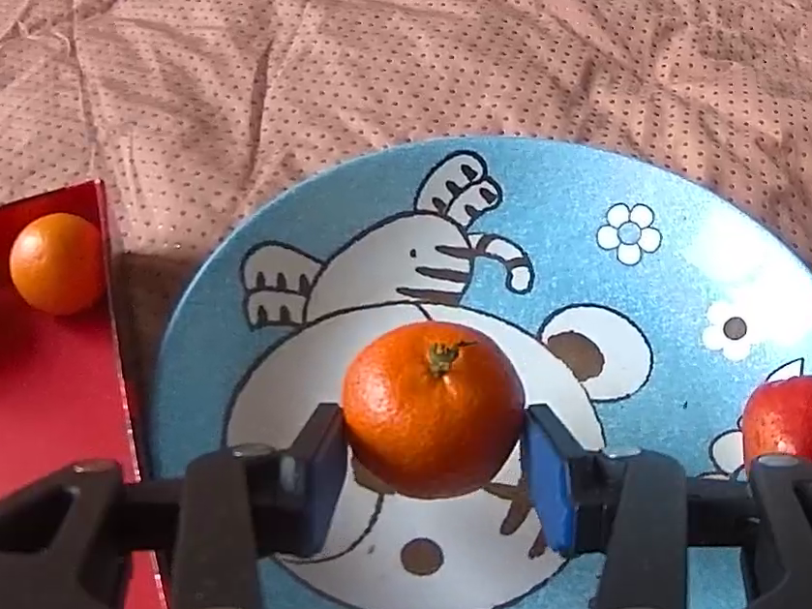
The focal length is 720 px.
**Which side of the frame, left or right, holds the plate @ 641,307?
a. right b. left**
a

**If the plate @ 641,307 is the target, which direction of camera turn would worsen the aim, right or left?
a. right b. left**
b

